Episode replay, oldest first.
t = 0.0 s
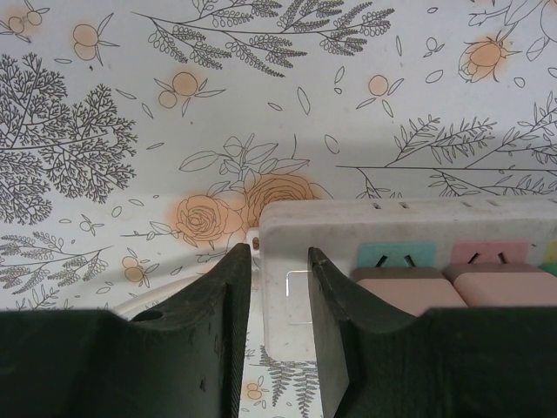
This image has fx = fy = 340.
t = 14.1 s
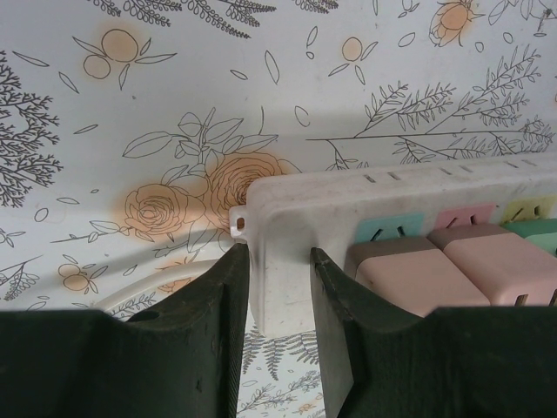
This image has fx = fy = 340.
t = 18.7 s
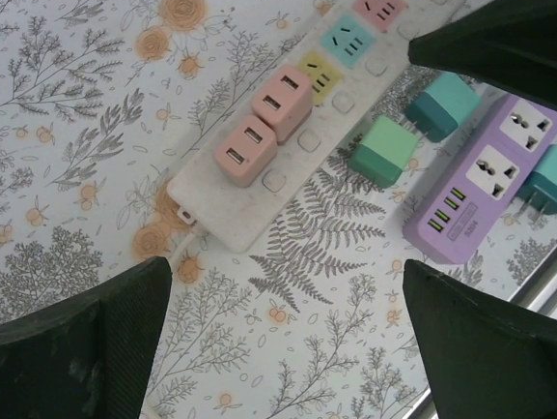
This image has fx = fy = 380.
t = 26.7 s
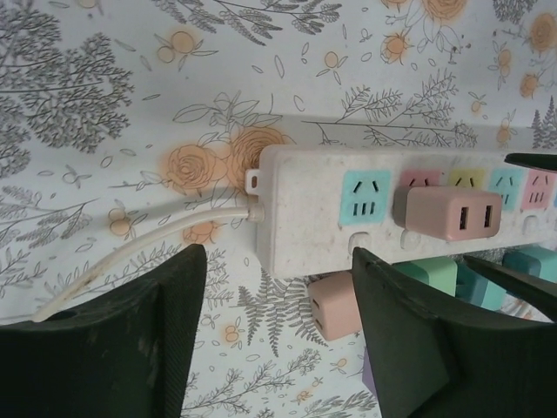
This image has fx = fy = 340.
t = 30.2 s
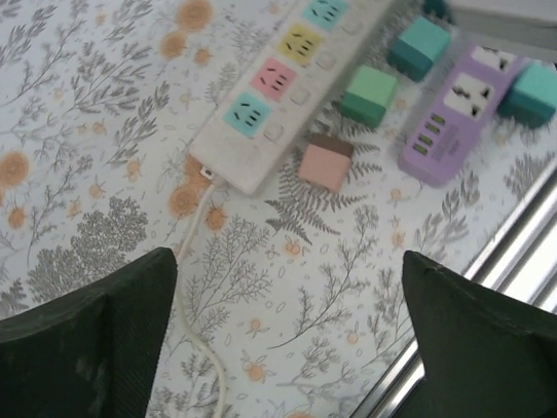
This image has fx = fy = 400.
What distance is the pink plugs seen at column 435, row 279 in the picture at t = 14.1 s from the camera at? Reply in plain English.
About 13.3 cm.
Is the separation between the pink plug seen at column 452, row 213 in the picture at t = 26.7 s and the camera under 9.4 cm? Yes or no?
no
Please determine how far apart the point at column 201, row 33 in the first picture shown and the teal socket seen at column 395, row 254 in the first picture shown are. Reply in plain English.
Just about 13.1 cm.
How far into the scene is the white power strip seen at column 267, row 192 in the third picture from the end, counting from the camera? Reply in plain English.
About 29.0 cm.
